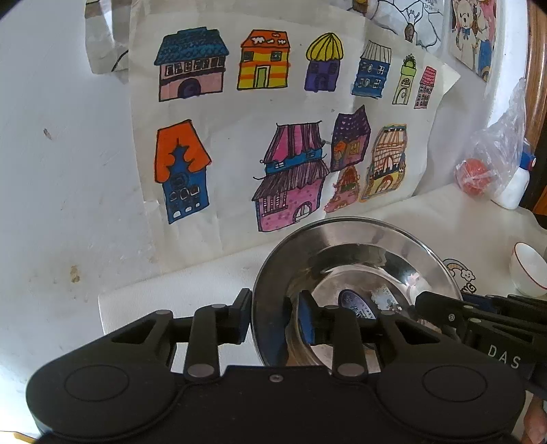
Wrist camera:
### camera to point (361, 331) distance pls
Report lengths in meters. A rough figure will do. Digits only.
0.09

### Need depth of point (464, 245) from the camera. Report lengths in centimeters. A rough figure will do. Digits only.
29

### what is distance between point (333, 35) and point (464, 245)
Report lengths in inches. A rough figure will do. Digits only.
12

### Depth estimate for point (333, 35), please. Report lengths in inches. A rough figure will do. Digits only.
6

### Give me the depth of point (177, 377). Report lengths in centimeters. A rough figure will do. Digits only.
5

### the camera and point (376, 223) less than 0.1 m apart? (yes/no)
no

